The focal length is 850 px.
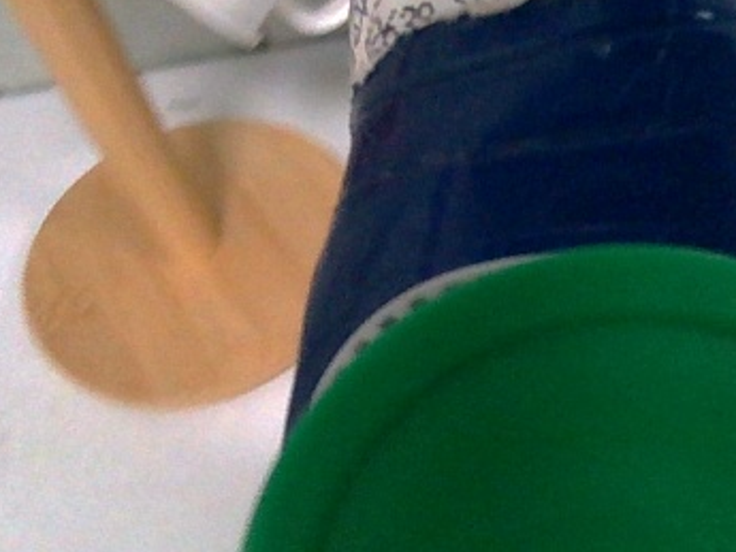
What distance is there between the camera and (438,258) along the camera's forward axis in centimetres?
6.7

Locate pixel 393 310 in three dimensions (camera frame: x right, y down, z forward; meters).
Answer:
(0.002, 0.003, 0.063)

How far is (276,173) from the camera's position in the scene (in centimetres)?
33.2

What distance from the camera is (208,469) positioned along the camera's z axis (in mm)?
282

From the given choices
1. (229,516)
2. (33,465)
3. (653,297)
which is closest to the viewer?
(653,297)

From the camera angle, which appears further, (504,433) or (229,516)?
(229,516)

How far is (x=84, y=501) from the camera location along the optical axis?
28.4 cm

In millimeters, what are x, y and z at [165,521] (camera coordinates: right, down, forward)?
(-64, 78, 274)

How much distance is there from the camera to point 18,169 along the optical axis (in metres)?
0.382

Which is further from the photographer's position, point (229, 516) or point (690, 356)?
point (229, 516)

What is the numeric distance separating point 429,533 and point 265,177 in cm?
28.0

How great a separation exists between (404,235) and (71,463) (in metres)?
0.253

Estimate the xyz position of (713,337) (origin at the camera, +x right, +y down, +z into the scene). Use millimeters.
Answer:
(23, 4, 56)

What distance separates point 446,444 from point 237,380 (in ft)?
0.760

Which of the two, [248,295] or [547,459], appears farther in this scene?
[248,295]

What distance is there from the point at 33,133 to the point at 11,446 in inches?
6.11

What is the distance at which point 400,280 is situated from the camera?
68 mm

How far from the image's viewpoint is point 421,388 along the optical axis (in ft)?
0.196

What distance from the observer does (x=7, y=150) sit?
15.32 inches

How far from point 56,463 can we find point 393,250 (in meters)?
0.256

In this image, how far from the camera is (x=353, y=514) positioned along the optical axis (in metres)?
0.061

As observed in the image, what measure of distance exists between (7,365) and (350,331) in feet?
0.938

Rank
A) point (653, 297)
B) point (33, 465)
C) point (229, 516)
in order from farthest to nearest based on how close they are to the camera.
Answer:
point (33, 465), point (229, 516), point (653, 297)
